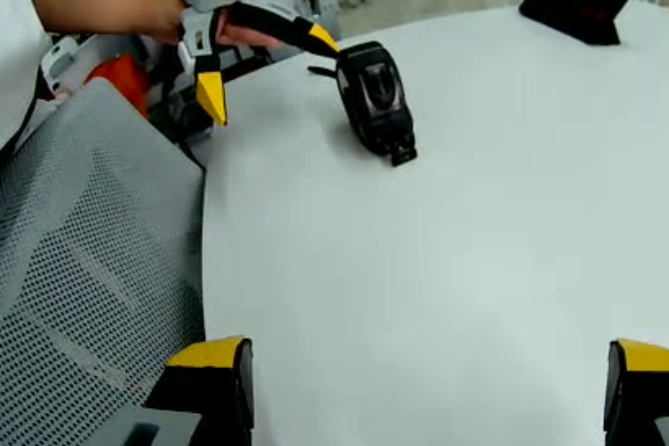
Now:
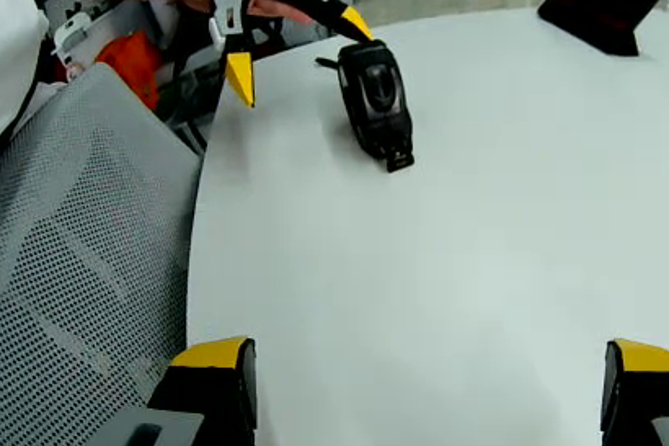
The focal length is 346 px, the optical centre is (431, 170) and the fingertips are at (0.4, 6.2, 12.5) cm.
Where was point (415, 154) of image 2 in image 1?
[417, 149]
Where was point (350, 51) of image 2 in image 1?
[344, 54]
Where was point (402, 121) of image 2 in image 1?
[403, 118]
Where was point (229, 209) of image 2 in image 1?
[235, 216]
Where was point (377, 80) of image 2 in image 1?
[378, 78]
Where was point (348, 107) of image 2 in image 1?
[348, 107]
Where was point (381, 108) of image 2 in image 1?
[381, 106]
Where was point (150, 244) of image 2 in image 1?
[160, 254]
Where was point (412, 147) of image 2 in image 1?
[414, 142]
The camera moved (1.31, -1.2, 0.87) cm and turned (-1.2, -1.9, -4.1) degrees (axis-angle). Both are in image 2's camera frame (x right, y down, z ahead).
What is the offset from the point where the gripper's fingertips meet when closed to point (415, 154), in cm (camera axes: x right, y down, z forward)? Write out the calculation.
Match in image 1: (417, 149)
Lens distortion: small
With the camera's turn undone = (417, 149) rotated by (1.2, 1.9, 4.1) degrees = (430, 141)
Parallax in x = 430 - 415 = 15 px
Pixels from centre = 430 - 431 = -1 px
Depth = (focal length * move right - pixels from centre * move ahead) / parallax = (346 * 1.31 - (-1) * 0.87) / 15 = (453.26 - (-0.87)) / 15 = 454.13 / 15 = 30.3 cm
Right of the camera = (x - centre x) * depth / focal length = (415 - 431) * 30.3 / 346 = -1.4 cm
Down from the camera = (y - centre y) * depth / focal length = (154 - 170) * 30.3 / 346 = -1.4 cm
From the fingertips = (right, down, depth) - fingertips = (-1.4, -1.4, 30.3) - (0.4, 6.2, 12.5) = (-1.8, -7.6, 17.8) cm
Would the fingertips close on that exact spot? no
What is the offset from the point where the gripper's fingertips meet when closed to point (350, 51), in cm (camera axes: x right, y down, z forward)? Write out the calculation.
Match in image 1: (344, 54)
Lens distortion: too large to triangulate
Depth by eye ≈ 27.2 cm
Right of the camera ≈ -6.8 cm
Down from the camera ≈ -10.0 cm
From the fingertips = (right, down, depth) - fingertips = (-6.8, -10.0, 27.2) - (0.4, 6.2, 12.5) = (-7.2, -16.2, 14.7) cm
Would the fingertips close on that exact spot? no
